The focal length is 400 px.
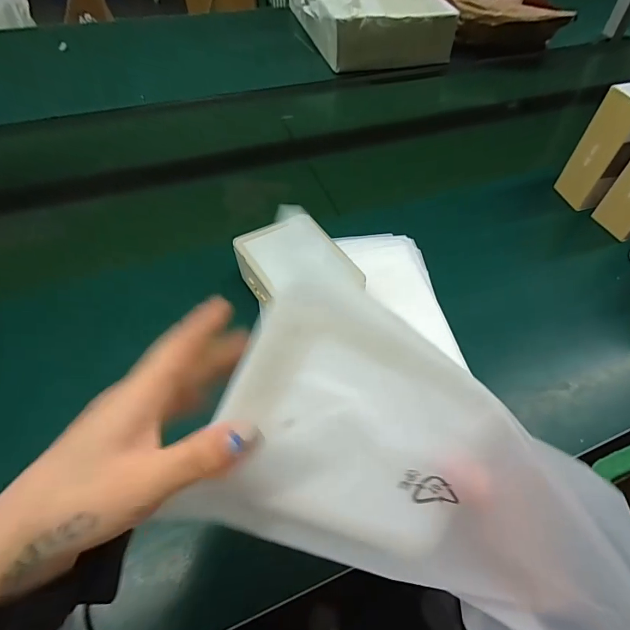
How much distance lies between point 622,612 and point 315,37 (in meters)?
1.078

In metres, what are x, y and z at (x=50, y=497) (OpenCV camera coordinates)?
(-0.110, 0.078, 0.174)

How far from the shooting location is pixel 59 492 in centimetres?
17.3

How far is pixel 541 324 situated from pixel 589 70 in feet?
3.008

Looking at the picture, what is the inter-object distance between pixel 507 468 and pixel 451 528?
48mm

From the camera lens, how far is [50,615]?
0.190 meters

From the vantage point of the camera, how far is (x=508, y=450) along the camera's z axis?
0.664ft

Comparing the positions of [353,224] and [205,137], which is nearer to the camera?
[353,224]

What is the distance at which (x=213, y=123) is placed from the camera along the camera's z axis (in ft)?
2.777

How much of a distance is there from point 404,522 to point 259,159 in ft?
2.739

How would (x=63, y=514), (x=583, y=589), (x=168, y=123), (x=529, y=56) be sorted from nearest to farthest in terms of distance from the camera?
(x=63, y=514), (x=583, y=589), (x=168, y=123), (x=529, y=56)

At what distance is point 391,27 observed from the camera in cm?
82.9

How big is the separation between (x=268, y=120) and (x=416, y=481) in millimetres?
852

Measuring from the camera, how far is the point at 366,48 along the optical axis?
0.843 metres

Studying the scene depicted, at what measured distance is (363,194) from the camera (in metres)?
0.669

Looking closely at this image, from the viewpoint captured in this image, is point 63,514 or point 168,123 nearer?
point 63,514

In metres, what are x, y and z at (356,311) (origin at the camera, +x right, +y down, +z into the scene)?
(0.022, -0.001, 0.204)

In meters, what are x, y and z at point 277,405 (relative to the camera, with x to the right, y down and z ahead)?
(-0.018, 0.046, 0.198)

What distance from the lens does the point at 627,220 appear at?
556mm

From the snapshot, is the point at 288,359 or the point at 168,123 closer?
the point at 288,359

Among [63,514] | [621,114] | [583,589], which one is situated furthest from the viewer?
[621,114]

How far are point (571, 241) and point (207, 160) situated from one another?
692 mm

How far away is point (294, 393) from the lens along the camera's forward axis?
0.655 ft
